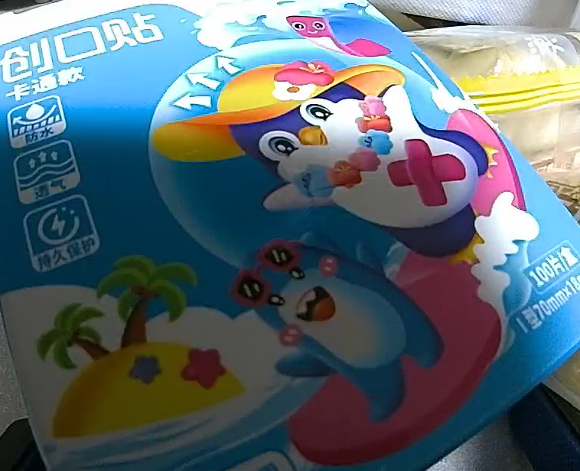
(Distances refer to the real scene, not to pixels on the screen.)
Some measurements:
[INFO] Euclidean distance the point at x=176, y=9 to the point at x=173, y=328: 7.6cm
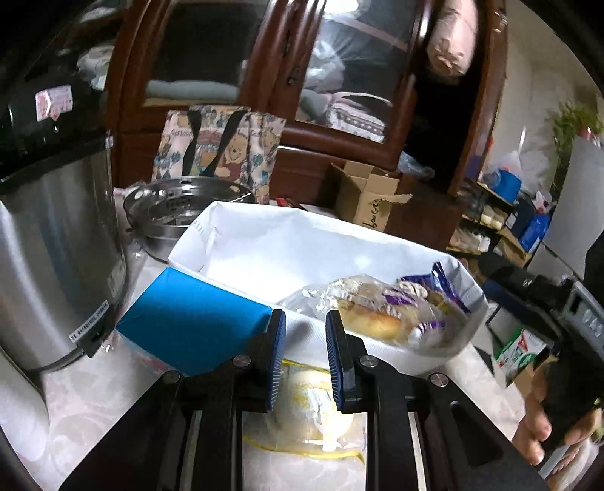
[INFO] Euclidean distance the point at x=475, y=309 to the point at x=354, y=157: 48.8cm
